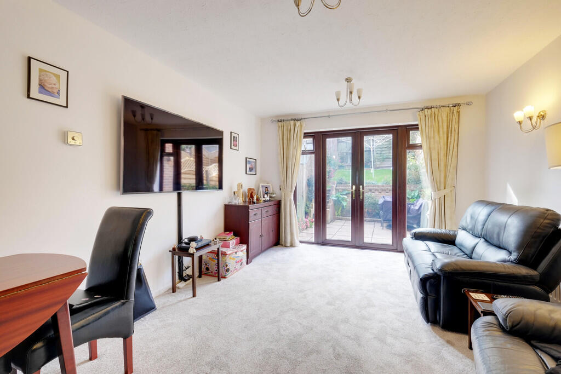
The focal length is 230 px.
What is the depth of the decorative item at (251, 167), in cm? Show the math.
Opposite edges: (251, 158), (251, 174)
True size ≈ 30.7 cm
Size in pixels = 174 − 158 = 16 px
Depth = focal length × true size ÷ size in pixels = 230 × 30.7 ÷ 16 = 441.3 cm
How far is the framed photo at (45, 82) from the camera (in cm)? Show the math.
Opposite edges: (28, 56), (67, 107)
True size ≈ 43.9 cm
Size in pixels = √((67 − 28)² + (107 − 56)²) = 64 px
Depth = focal length × true size ÷ size in pixels = 230 × 43.9 ÷ 64 = 157.8 cm
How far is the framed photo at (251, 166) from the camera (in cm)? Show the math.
Opposite edges: (251, 158), (251, 174)
True size ≈ 30.5 cm
Size in pixels = 174 − 158 = 16 px
Depth = focal length × true size ÷ size in pixels = 230 × 30.5 ÷ 16 = 438.4 cm
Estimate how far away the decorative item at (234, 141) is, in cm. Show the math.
Opposite edges: (234, 132), (234, 150)
True size ≈ 28.5 cm
Size in pixels = 150 − 132 = 18 px
Depth = focal length × true size ÷ size in pixels = 230 × 28.5 ÷ 18 = 364.2 cm
